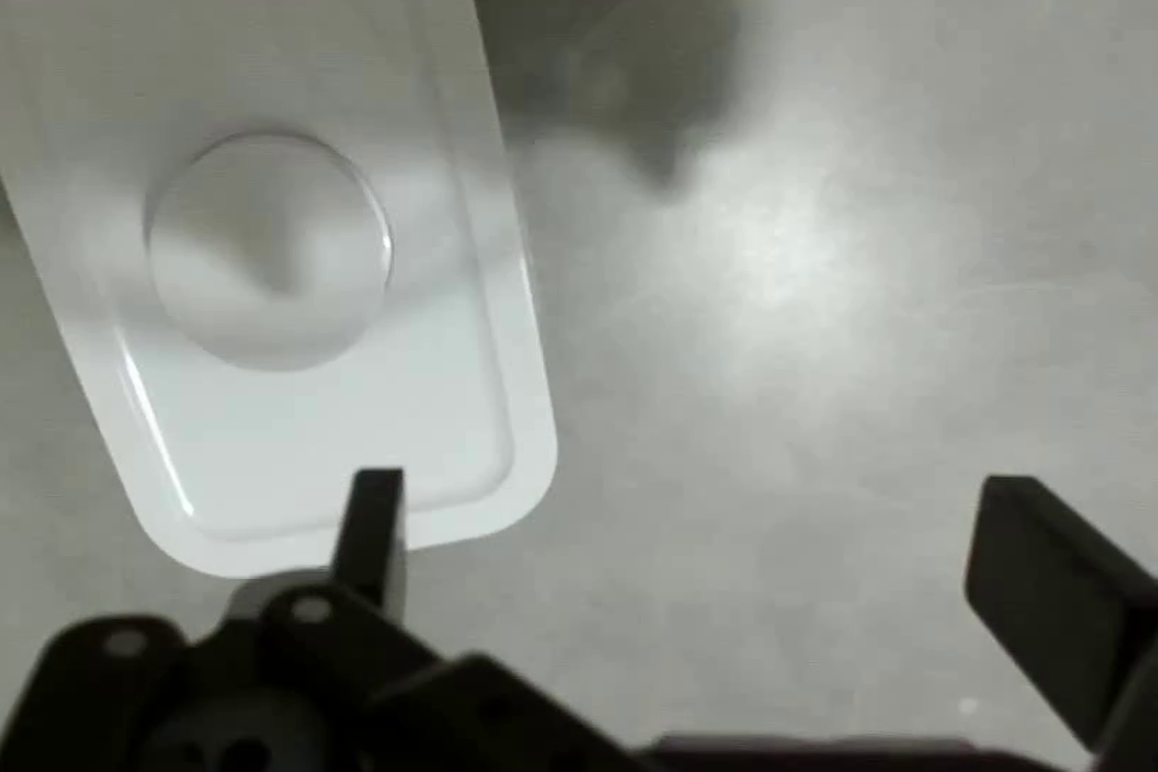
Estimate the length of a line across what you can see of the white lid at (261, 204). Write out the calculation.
Real size ≈ 10.6 cm
Endpoints: (32, 254), (504, 153)
Apparent size = sqrt((504 - 32)^2 + (254 - 153)^2) = 483 px
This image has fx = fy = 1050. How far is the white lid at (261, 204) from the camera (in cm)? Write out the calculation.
Distance = focal length * real size / apparent size = 1050 * 10.6 / 483 = 23.0 cm
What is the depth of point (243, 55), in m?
0.21
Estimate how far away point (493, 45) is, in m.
0.24
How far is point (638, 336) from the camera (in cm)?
27.5
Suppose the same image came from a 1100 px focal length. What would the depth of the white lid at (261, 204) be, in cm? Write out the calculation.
Distance = focal length * real size / apparent size = 1100 * 10.6 / 483 = 24.1 cm
